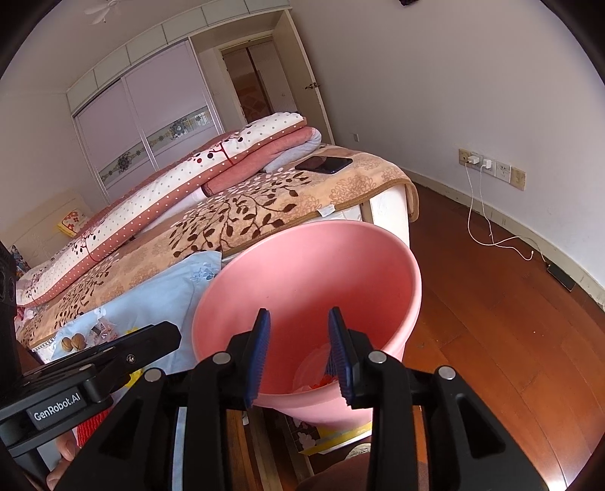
the spot at 358,122 depth estimate ... 1800 mm.
the spot at 340,272 depth from viewpoint ... 304 mm.
camera depth of the spot at 173,243 ... 483 mm.
direct distance the spot at 146,221–the spot at 340,272 ... 624 mm.
the spot at 146,221 z-depth ... 605 mm.
camera-to-spot at 321,217 distance ... 458 mm.
distance from camera to the spot at 290,248 ... 303 mm.
the spot at 211,303 observed depth ... 246 mm.
